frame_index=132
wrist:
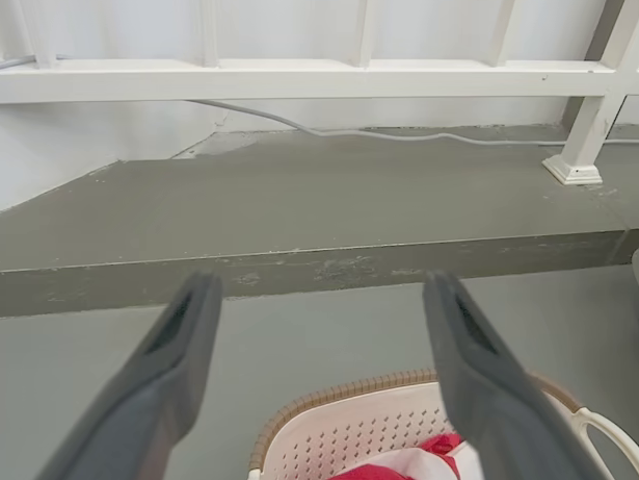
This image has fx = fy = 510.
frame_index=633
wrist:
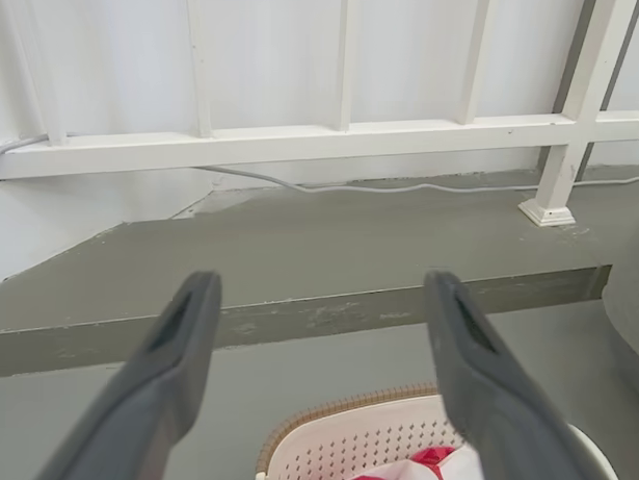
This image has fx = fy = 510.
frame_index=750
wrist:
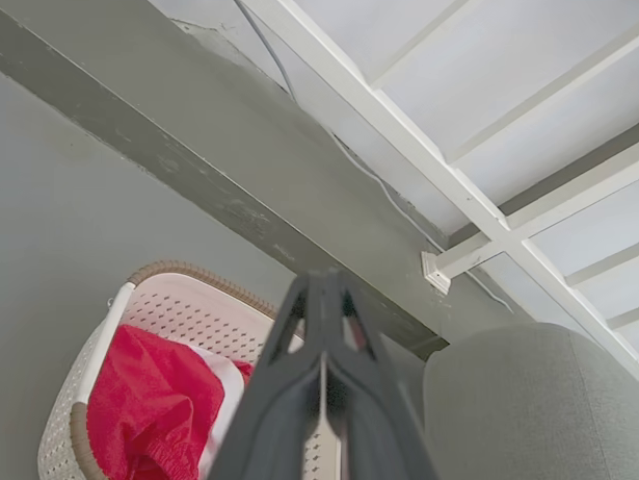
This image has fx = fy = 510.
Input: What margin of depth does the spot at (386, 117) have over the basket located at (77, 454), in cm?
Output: 44.3
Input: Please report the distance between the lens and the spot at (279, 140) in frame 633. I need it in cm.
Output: 71.0
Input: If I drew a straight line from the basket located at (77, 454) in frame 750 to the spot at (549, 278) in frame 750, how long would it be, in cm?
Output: 91.6
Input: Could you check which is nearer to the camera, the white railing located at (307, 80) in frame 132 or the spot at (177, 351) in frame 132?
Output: spot at (177, 351) in frame 132
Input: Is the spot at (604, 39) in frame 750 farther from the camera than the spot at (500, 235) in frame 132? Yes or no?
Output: Yes.
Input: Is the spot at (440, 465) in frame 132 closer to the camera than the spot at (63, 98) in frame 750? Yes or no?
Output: Yes.
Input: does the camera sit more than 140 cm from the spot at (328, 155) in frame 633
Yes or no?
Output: No.
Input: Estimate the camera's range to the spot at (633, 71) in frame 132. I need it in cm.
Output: 74.9
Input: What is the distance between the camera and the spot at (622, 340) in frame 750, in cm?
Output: 114.7
